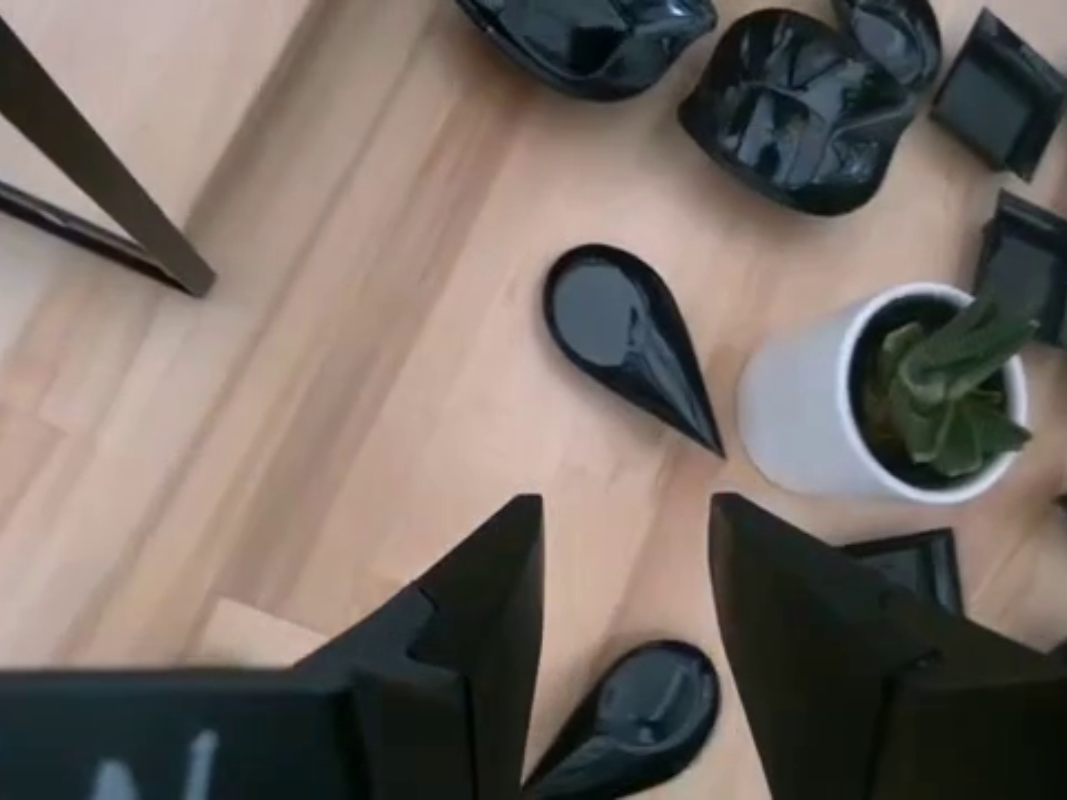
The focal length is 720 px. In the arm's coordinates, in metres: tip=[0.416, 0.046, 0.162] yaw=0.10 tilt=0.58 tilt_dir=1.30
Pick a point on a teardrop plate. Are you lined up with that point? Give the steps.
Teardrop plate: at (632, 336)
Going straight down, the gripper lands at: (489, 540)
Error right in the picture ≈ 0.051 m
Error up in the picture ≈ 0.077 m
Picture right, in the arm's axes = (cos(yaw), sin(yaw)) = (cos(0.10), sin(0.10)) = (0.995, 0.100)
Picture up, in the arm's axes = (-sin(yaw), cos(yaw)) = (-0.100, 0.995)
Move = error right × picture right + error up × picture up = 0.051 × (0.995, 0.100) + 0.077 × (-0.100, 0.995) = (0.043, 0.082) m
Target = tip + move = (0.416, 0.046) + (0.043, 0.082) = (0.459, 0.128) m
Length of the move = √(0.043² + 0.082²) = 0.093 m
Lined up (within 0.02 m)? 0.093 ≥ 0.02, so no
